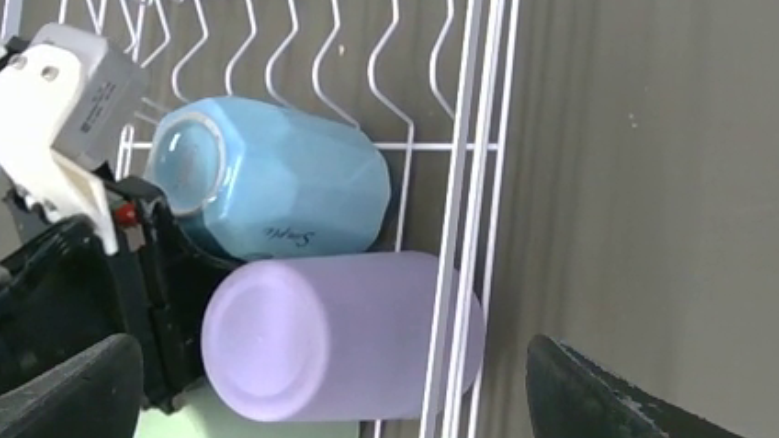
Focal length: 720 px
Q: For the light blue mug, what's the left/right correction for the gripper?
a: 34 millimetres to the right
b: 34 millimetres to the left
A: b: 34 millimetres to the left
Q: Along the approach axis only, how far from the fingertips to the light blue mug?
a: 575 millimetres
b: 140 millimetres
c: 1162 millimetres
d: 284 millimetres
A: b: 140 millimetres
